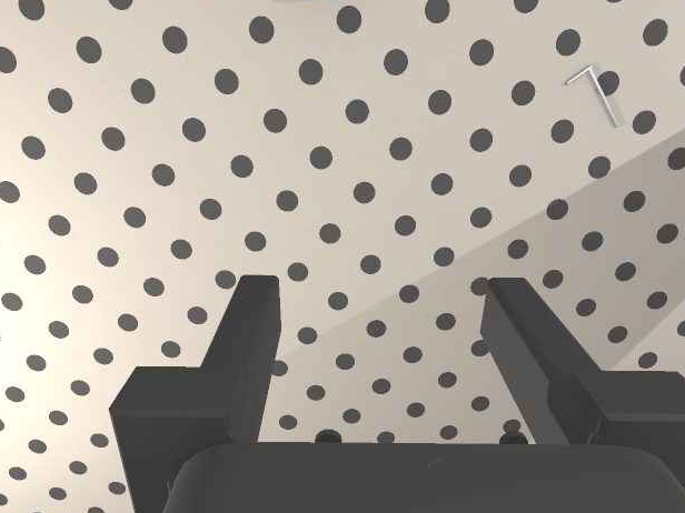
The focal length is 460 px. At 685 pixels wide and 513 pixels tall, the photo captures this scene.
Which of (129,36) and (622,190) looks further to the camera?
(622,190)

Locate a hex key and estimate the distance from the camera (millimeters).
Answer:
(598,89), 351 millimeters

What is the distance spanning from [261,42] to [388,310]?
245 mm

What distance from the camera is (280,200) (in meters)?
0.379

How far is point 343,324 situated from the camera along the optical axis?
421 mm

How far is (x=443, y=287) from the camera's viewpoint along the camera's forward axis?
41.0 centimetres

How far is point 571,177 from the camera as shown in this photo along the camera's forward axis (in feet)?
1.239

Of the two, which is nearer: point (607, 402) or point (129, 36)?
point (607, 402)

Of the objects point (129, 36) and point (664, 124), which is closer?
point (129, 36)

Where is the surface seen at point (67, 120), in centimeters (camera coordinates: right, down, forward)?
(-21.4, -10.6, 35.3)

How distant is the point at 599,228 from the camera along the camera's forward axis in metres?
0.394

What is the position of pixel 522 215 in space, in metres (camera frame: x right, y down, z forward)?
(0.153, -0.035, 0.388)

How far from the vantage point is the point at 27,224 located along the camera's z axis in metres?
0.381

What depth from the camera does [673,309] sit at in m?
0.423

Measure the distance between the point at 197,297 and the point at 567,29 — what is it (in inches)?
14.48

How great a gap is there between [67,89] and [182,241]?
0.143 metres

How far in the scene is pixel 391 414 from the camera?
18.03 inches

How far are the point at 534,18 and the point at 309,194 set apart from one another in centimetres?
21.3
